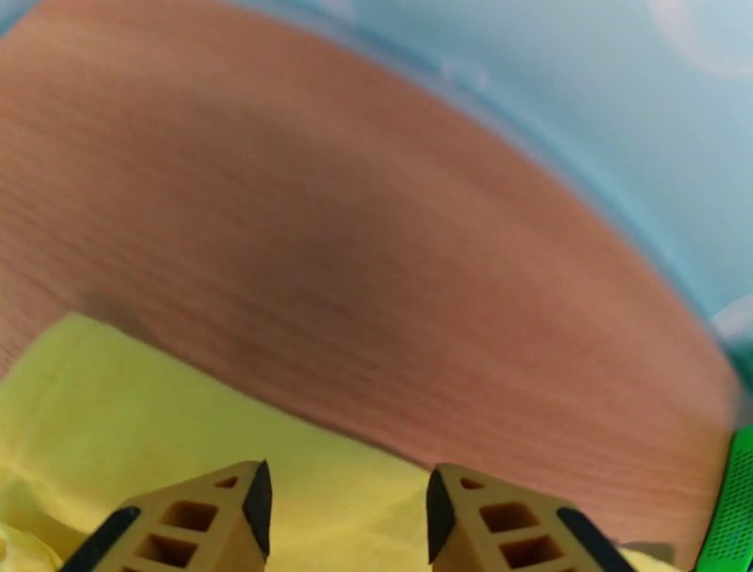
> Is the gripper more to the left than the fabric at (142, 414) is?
no
